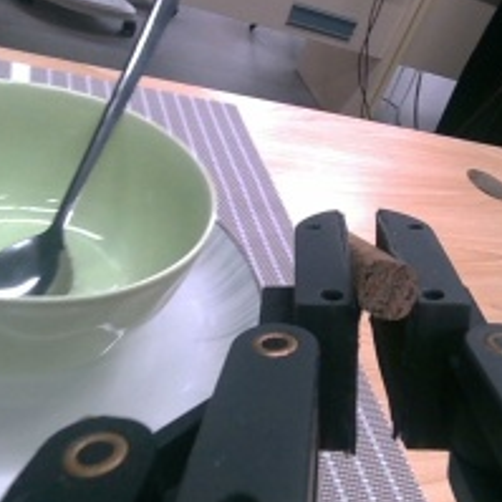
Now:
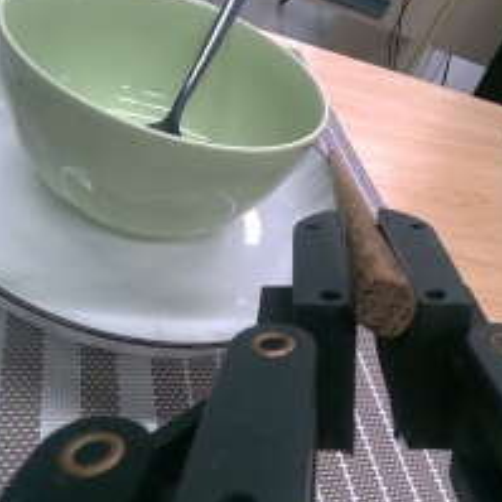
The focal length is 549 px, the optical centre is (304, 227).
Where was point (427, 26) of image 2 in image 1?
[395, 45]
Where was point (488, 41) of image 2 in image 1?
[456, 56]
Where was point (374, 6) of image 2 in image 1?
[340, 28]
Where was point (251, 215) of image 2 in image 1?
[155, 321]
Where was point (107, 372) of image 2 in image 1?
out of view
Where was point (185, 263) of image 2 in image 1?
[70, 394]
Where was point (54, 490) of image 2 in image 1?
on the gripper
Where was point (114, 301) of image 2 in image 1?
out of view
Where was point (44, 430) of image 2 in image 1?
out of view
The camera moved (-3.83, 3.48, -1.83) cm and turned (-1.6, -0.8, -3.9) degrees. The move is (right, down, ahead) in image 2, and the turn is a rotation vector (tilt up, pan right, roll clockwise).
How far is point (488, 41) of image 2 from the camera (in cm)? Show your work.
In image 1: (456, 56)
Lens distortion: small
With the camera's turn undone = (456, 56) rotated by (1.6, 0.8, 3.9) degrees = (478, 49)
Shift in x = 478 − 488 = -10 px
Pixels from centre = 478 − 304 = 174 px
Depth = (focal length × move right − pixels from centre × move ahead) / shift = (549 × (-3.83) − 174 × (-1.83)) / (-10) = (-2102.67 − (-318.42)) / (-10) = -1784.25 / (-10) = 178.4 cm
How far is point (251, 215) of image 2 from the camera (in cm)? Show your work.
In image 1: (155, 321)
Lens distortion: small
With the camera's turn undone = (155, 321) rotated by (1.6, 0.8, 3.9) degrees = (158, 295)
Shift in x = 158 − 251 = -93 px
Pixels from centre = 158 − 304 = -146 px
Depth = (focal length × move right − pixels from centre × move ahead) / shift = (549 × (-3.83) − (-146) × (-1.83)) / (-93) = (-2102.67 − 267.18) / (-93) = -2369.85 / (-93) = 25.5 cm
